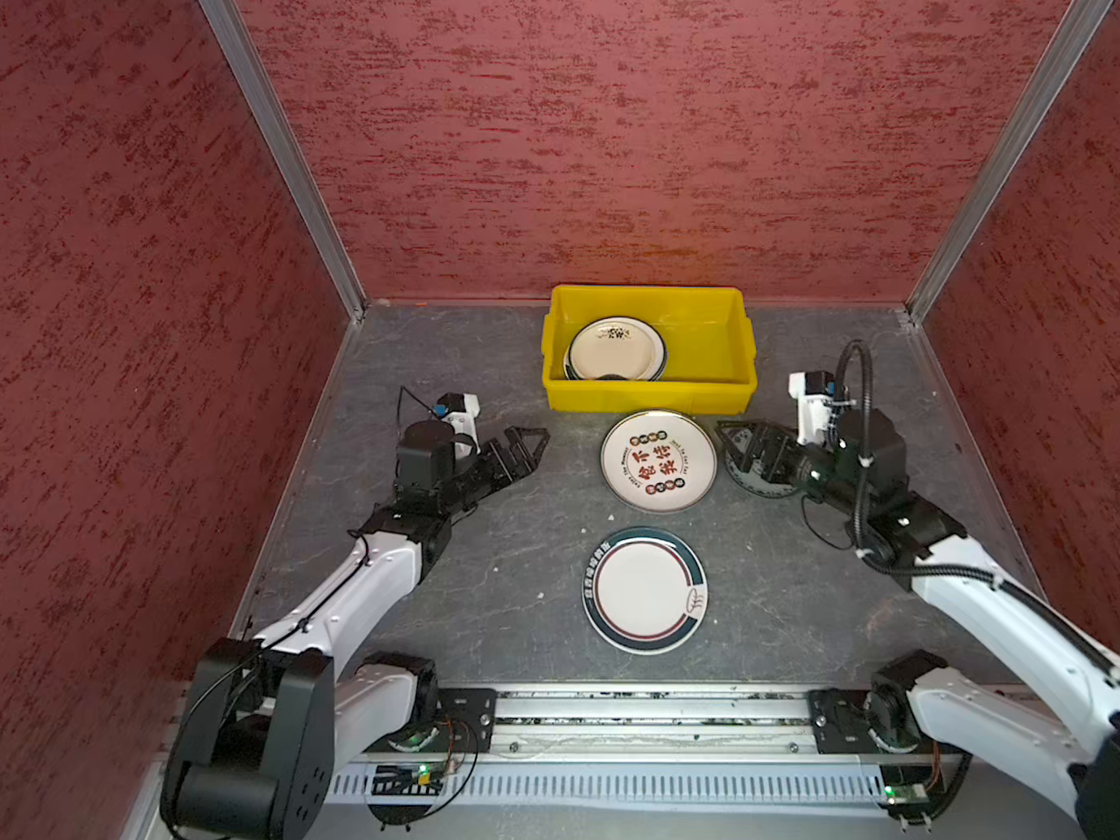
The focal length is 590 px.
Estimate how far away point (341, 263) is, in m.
1.17
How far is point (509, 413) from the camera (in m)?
1.07
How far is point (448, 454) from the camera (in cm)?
68.7
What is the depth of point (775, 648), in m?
0.82
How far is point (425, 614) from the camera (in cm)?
84.5
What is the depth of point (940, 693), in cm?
61.7
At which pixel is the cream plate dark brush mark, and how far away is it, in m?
(604, 347), 1.112 m
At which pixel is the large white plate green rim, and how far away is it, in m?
(649, 593), 0.856 m
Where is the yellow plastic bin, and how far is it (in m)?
(711, 346), 1.150 m
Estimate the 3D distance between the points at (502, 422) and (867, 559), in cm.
65.7
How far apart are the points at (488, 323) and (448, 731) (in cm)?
72.9
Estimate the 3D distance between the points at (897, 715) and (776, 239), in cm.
80.6
